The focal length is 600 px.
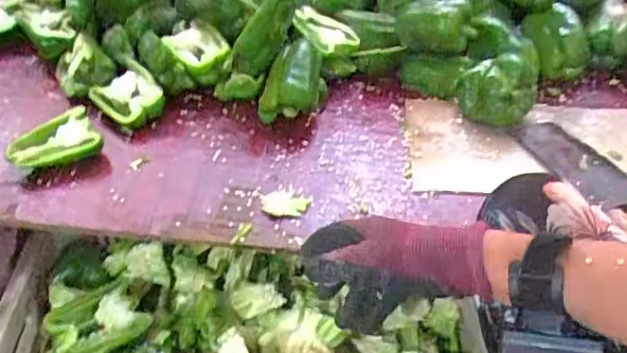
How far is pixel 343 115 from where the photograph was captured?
76.2 centimetres

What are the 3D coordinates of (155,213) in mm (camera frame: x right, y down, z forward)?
(-162, 38, 617)

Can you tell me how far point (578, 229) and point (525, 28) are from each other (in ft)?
1.471

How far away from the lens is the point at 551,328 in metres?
0.397

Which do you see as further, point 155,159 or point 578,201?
point 155,159

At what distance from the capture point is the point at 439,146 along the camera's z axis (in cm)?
70.6

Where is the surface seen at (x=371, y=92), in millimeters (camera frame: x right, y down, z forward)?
(76, -110, 783)

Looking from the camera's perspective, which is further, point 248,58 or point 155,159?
point 248,58

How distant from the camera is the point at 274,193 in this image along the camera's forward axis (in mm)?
641

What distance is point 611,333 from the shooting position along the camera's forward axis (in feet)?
1.219

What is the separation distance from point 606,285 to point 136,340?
0.502 m

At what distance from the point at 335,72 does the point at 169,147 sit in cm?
23.4

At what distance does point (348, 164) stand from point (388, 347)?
0.205 m

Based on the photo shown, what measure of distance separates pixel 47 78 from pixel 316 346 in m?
0.540

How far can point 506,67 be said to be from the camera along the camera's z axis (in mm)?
729

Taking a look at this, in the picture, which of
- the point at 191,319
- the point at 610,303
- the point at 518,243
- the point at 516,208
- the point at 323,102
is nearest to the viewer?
the point at 610,303

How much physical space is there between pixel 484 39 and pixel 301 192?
1.452ft

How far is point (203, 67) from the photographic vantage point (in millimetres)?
768

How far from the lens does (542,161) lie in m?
0.704

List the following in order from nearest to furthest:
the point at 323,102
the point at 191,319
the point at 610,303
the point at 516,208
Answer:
the point at 610,303, the point at 516,208, the point at 191,319, the point at 323,102

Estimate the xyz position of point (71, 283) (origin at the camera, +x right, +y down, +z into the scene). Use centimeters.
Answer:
(-28.4, 12.6, 71.1)

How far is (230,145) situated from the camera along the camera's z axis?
71.2 cm
